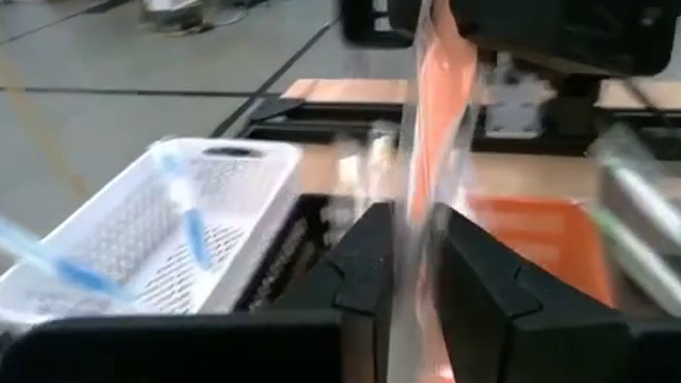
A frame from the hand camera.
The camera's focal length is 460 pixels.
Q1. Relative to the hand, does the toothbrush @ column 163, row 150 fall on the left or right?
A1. Looks like left.

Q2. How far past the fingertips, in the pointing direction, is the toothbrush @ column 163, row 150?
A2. About 27.4 centimeters.

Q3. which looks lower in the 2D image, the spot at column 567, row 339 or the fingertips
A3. In the 2D image, the spot at column 567, row 339 appears lower than the fingertips.

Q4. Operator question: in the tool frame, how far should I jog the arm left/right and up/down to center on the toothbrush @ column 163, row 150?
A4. It's 18.9 centimeters left and 9.0 centimeters down in the gripper's frame.

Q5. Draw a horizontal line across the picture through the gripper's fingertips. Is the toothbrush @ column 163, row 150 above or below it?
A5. In the picture, the toothbrush @ column 163, row 150 is above the gripper's fingertips.

